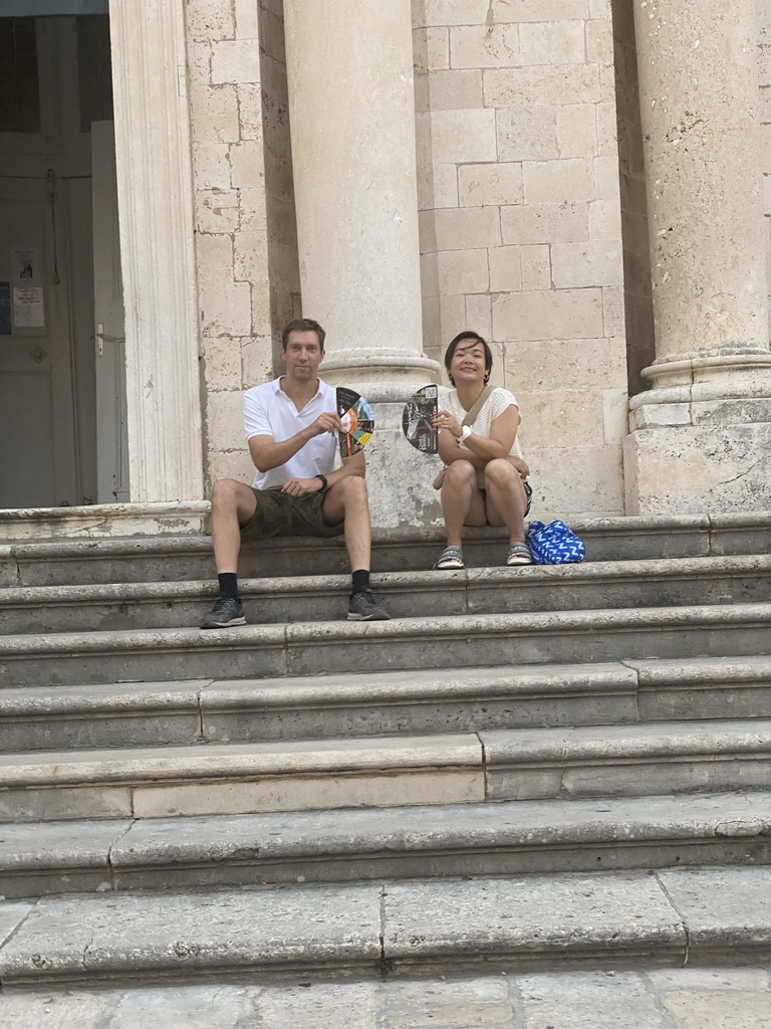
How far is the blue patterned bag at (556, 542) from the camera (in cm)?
480.9
